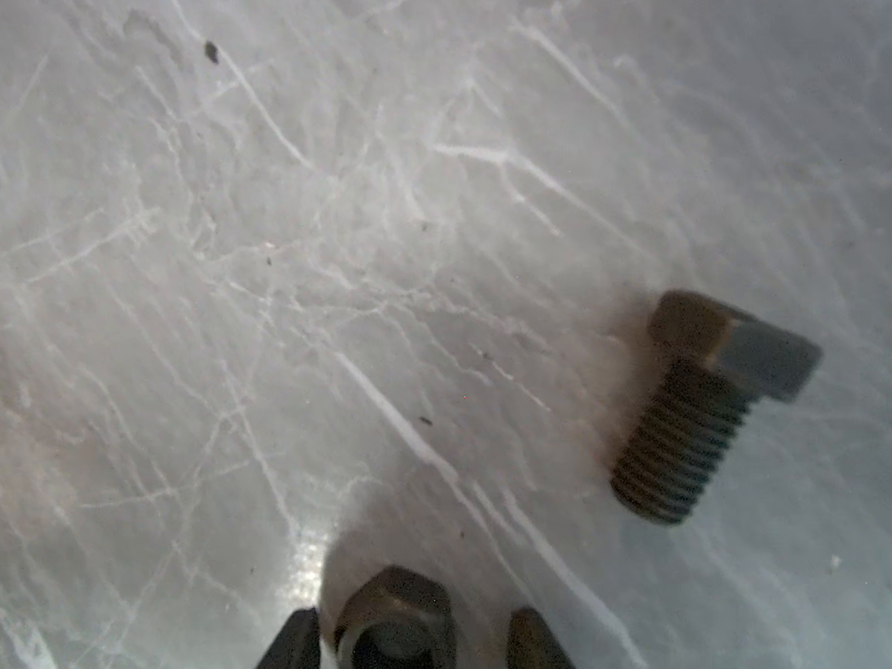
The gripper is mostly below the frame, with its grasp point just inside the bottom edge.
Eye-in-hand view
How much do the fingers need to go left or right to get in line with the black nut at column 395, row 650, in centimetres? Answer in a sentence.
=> For the fingers to line up with the black nut at column 395, row 650, the hand should shift 0.2 cm left.
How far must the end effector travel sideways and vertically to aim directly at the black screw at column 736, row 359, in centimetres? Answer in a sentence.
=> Aiming the tool tip at the black screw at column 736, row 359 without moving forward requires 4.6 cm right and 5.6 cm up.
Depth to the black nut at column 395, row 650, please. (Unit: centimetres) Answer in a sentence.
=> The black nut at column 395, row 650 lies at roughly 9.5 cm from the camera.
